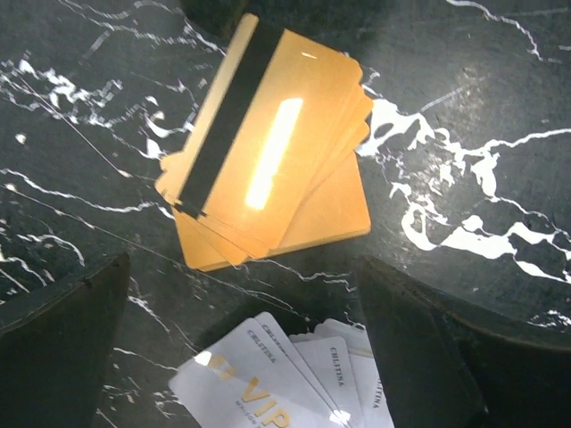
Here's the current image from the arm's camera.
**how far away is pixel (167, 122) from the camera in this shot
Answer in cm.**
18.7 cm

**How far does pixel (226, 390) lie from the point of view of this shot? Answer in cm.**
17.5 cm

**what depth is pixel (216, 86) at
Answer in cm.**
16.6 cm

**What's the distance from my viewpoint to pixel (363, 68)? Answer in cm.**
18.3 cm

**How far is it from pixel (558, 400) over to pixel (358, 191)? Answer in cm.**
12.0 cm

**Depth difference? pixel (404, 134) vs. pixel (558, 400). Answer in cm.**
12.5 cm

